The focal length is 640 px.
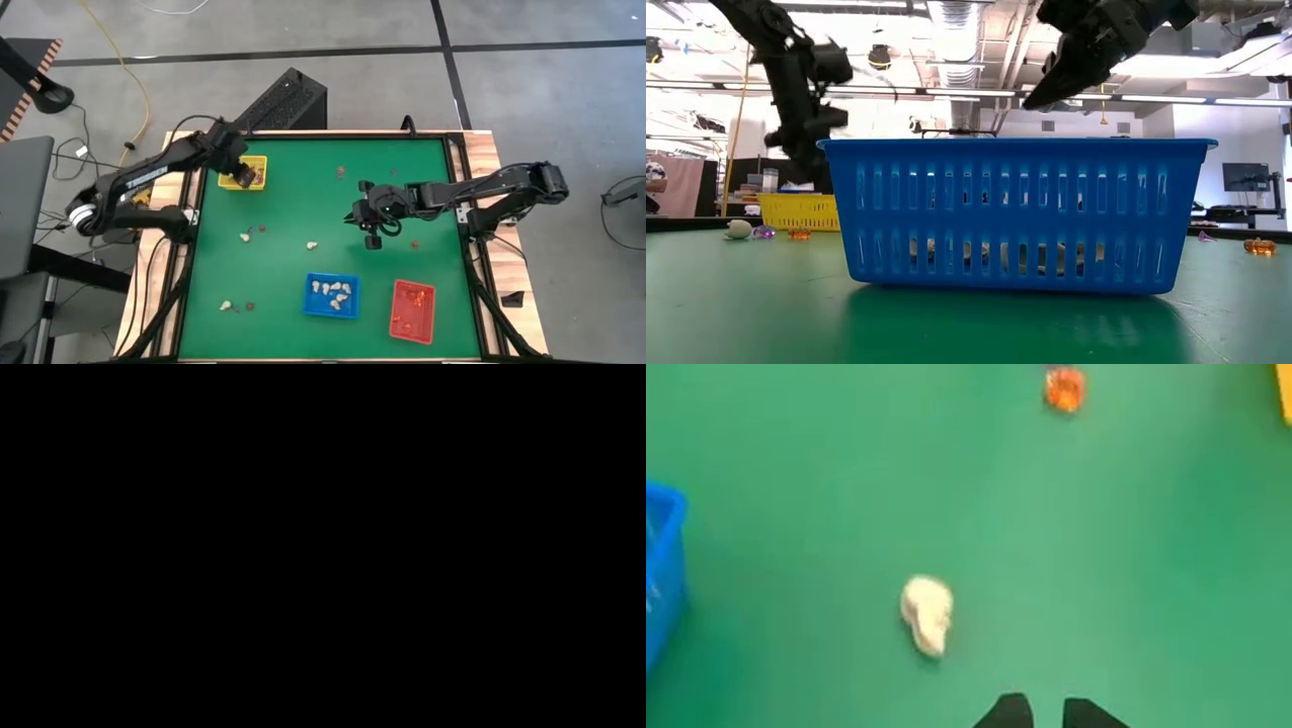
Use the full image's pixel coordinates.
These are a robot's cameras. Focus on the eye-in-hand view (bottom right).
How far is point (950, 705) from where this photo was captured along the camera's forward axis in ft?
0.867

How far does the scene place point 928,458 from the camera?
1.117 ft

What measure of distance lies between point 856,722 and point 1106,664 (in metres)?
0.114

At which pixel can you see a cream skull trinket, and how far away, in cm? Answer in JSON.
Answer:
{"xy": [926, 617], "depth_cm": 26.8}

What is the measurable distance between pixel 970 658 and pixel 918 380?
17.3 centimetres

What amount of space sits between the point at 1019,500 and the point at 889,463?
0.069 metres

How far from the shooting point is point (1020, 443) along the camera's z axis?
354 mm

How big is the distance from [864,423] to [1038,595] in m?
0.135

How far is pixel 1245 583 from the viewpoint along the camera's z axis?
0.317 meters

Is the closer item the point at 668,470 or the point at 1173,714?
the point at 1173,714

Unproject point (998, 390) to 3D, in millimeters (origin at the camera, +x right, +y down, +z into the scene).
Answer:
(18, -88, 376)

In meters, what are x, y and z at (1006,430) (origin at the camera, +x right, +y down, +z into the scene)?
(0.021, -0.063, 0.358)

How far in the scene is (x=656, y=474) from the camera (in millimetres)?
318

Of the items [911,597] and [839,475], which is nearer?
[911,597]

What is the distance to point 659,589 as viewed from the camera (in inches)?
9.33

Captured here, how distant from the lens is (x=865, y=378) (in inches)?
14.54

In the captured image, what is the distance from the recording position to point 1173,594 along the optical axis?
308mm
